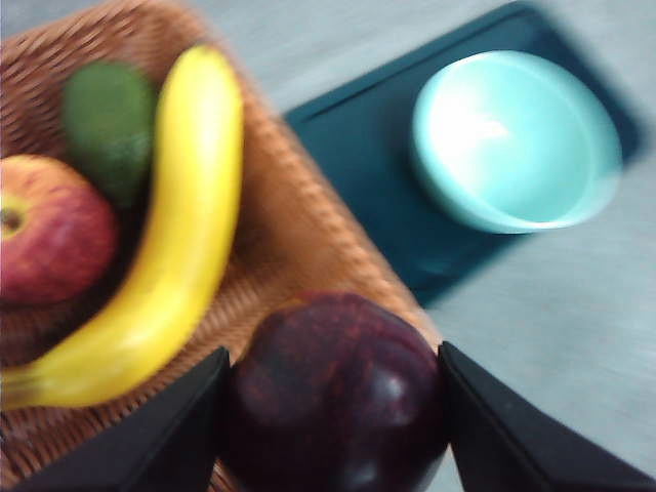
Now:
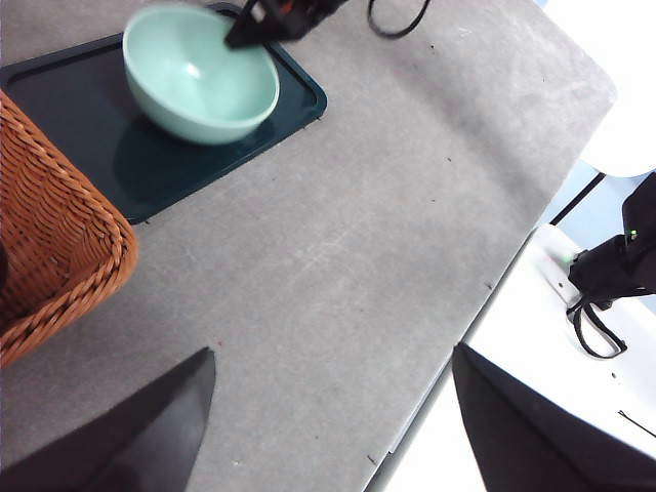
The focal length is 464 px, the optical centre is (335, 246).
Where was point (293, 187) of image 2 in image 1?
[600, 265]
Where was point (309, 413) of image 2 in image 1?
out of view
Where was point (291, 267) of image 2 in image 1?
[593, 383]
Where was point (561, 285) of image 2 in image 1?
out of view
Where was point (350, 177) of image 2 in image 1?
out of view
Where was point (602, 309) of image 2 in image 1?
out of view
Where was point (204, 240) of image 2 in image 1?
[490, 337]
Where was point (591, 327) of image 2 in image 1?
out of view
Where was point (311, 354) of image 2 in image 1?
out of view
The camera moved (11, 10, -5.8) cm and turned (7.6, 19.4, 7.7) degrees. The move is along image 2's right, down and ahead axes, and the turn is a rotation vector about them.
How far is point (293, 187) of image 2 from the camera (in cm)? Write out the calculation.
Match in image 1: (600, 265)
Lens distortion: small
With the camera's turn undone = (600, 265) rotated by (-7.6, -19.4, -7.7) degrees = (425, 300)
Shift in x = 425 - 293 = 132 px
Pixels from centre = 425 - 335 = 90 px
Depth = (focal length * move right - pixels from centre * move ahead) / shift = (464 * 11 - 90 * (-5.8)) / 132 = (5104 - (-522)) / 132 = 5626 / 132 = 42.6 cm
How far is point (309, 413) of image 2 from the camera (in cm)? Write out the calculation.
Match in image 1: out of view, so can't triangulate
Depth by eye ≈ 34.4 cm
